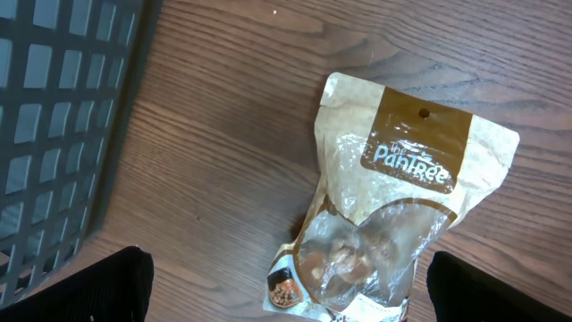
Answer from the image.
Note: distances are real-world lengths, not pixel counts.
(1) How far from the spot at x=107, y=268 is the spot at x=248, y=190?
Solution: About 21.1 centimetres.
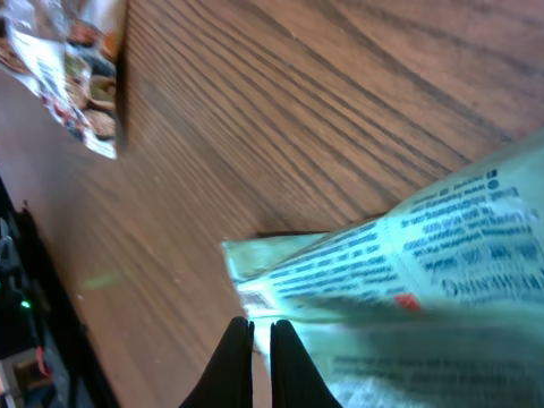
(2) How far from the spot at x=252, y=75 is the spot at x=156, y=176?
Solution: About 9.5 centimetres.
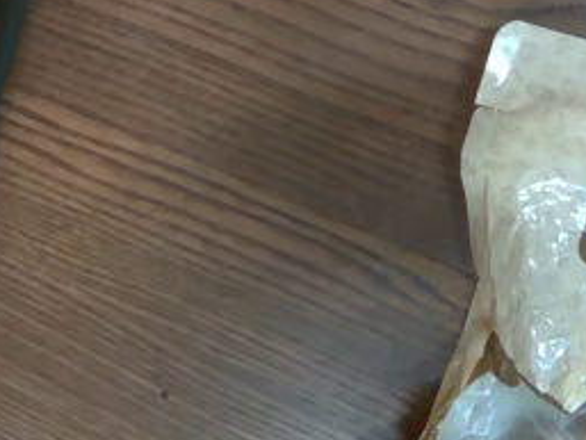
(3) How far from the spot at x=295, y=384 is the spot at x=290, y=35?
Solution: About 13.3 centimetres.
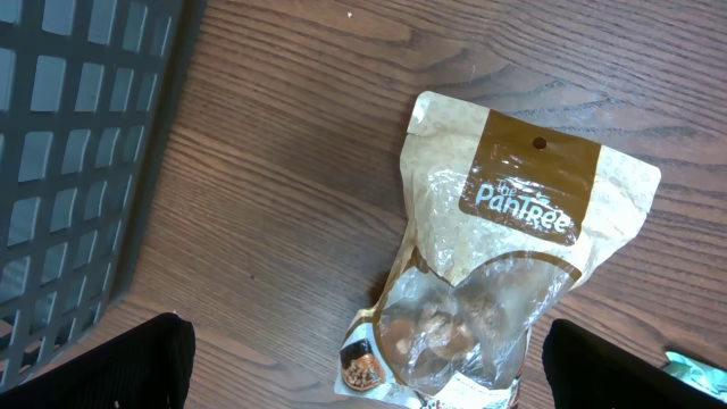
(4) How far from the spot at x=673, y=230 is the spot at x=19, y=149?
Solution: About 36.4 centimetres.
